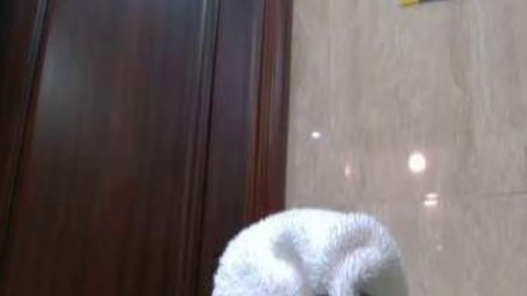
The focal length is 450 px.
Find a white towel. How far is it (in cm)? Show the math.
Location: (302, 253)
Edge pixels: (215, 283), (405, 287)
Span in the image = √((405 - 215)² + (287 - 283)²) = 190 px
Real span ≈ 9.7 cm
Distance = focal length × real span / span in the image = 450 × 9.7 / 190 = 23.0 cm
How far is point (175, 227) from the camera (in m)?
0.765
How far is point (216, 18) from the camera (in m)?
0.840
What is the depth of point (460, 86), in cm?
58.0
